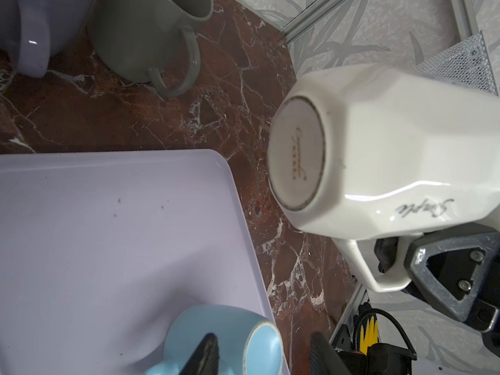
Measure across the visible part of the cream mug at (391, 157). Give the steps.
True size ≈ 10.3 cm
Opposite edges: (365, 285), (410, 71)
Size in the image = √((410 − 365)² + (285 − 71)²) = 219 px
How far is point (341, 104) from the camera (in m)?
0.079
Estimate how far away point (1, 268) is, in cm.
17.2
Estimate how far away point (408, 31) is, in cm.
56.5
